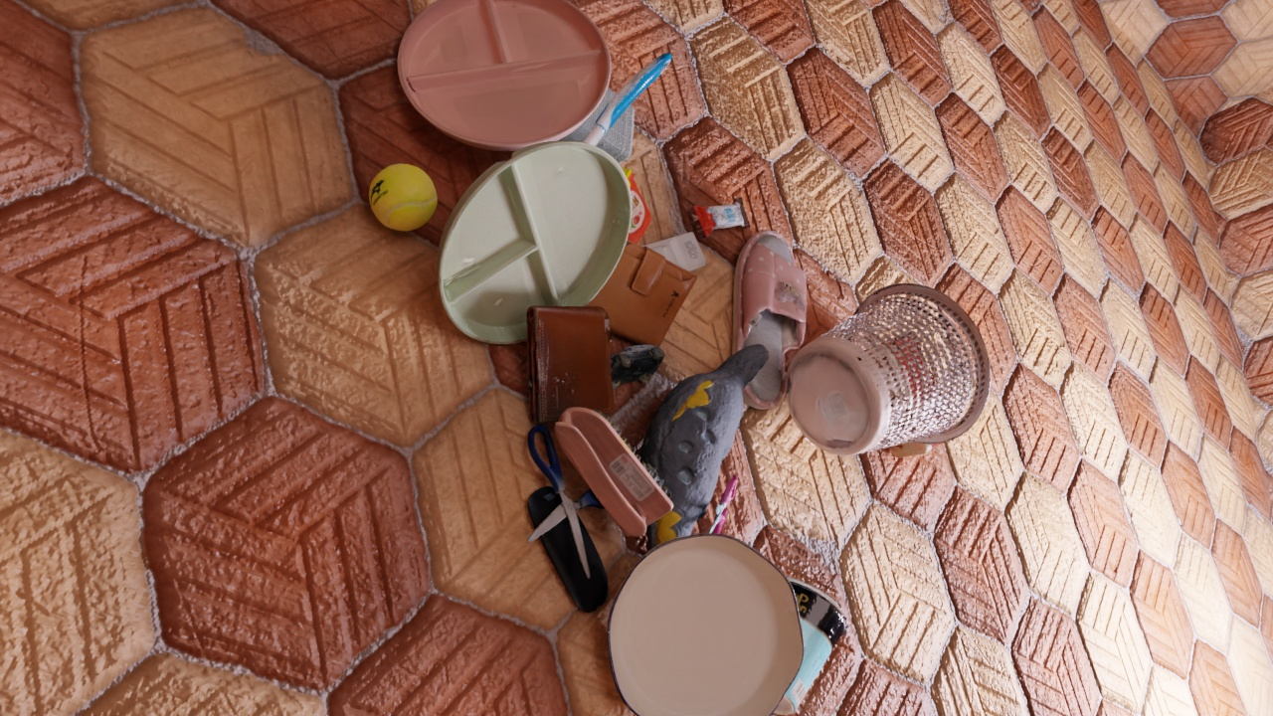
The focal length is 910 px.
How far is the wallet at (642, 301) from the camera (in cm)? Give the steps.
Opposite edges: (665, 258), (618, 336)
Real size ≈ 10.5 cm
Size in the image = √((665 - 618)² + (336 - 258)²) = 91 px
Depth = focal length · real size / size in the image = 910 · 10.5 / 91 = 105.0 cm
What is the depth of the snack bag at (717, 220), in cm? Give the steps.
Opposite edges: (693, 223), (744, 210)
Real size ≈ 7.1 cm
Size in the image = √((744 - 693)² + (223 - 210)²) = 53 px
Depth = focal length · real size / size in the image = 910 · 7.1 / 53 = 121.9 cm
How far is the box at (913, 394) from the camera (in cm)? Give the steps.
Opposite edges: (916, 327), (916, 446)
Real size ≈ 17.4 cm
Size in the image = 446 - 327 = 119 px
Depth = focal length · real size / size in the image = 910 · 17.4 / 119 = 133.1 cm
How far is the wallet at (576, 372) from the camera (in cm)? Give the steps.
Opposite edges: (554, 306), (554, 422)
Real size ≈ 12.4 cm
Size in the image = 422 - 306 = 116 px
Depth = focal length · real size / size in the image = 910 · 12.4 / 116 = 97.3 cm
